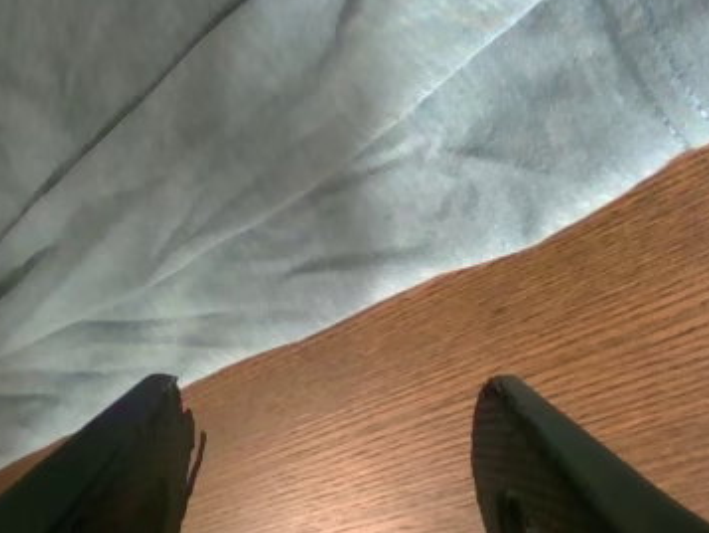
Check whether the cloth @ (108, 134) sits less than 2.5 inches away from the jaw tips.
no
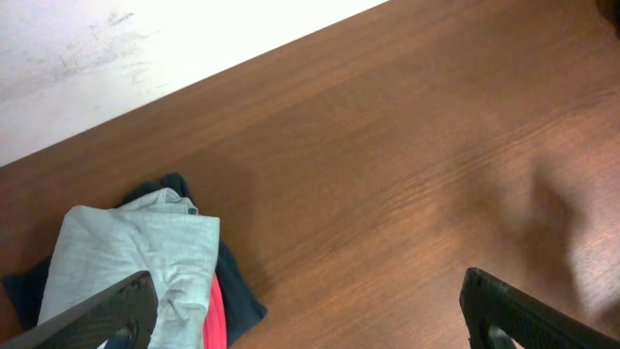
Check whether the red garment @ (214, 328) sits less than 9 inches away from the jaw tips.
no
